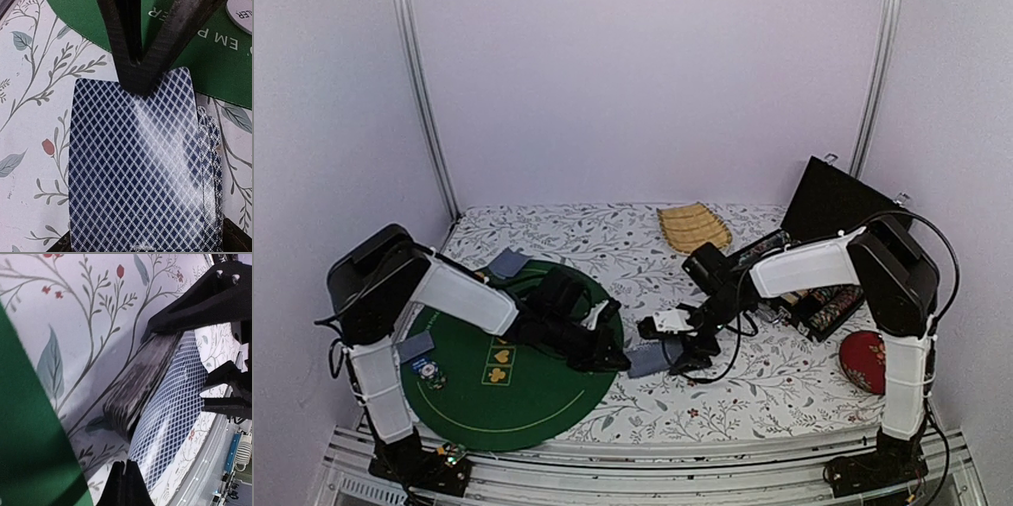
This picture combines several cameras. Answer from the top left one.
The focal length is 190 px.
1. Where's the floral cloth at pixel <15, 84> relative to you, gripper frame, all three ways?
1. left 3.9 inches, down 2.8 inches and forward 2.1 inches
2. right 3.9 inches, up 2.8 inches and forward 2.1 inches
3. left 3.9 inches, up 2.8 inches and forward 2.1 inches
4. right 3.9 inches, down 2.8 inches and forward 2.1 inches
3
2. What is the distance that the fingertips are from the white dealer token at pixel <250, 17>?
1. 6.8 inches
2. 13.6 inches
1
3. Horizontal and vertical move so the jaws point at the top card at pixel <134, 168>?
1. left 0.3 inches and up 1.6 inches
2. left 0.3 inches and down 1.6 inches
1
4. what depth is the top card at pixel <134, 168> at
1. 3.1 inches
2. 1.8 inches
1
